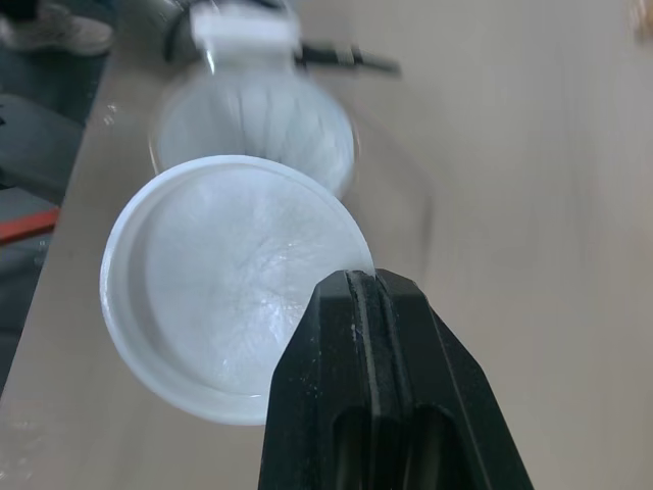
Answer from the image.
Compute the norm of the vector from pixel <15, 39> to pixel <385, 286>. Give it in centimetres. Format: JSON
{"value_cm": 137.8}
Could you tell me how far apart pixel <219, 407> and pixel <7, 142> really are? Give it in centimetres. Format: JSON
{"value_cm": 41.9}
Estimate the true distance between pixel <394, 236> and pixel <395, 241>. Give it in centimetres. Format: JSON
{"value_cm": 0.4}
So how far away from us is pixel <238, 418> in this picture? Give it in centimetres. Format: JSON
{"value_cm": 10.2}
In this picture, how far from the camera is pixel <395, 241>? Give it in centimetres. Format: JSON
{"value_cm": 29.0}
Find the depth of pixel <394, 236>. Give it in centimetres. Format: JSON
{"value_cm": 29.1}
